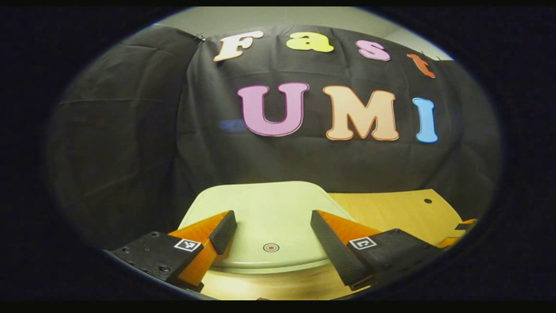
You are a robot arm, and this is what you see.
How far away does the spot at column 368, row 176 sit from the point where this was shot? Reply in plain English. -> The distance between the lens and the spot at column 368, row 176 is 62.6 cm.
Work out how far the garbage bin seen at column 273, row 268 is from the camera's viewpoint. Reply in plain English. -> Relative to the camera, the garbage bin seen at column 273, row 268 sits at a depth of 9.8 cm.
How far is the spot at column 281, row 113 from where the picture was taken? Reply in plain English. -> The distance between the camera and the spot at column 281, row 113 comes out to 61.7 cm.
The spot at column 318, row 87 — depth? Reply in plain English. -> The spot at column 318, row 87 has a depth from the camera of 55.0 cm.
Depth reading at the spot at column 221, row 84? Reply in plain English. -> The camera sees the spot at column 221, row 84 at a depth of 64.0 cm.
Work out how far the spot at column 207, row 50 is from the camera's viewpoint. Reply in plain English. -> The spot at column 207, row 50 lies at roughly 59.8 cm from the camera.
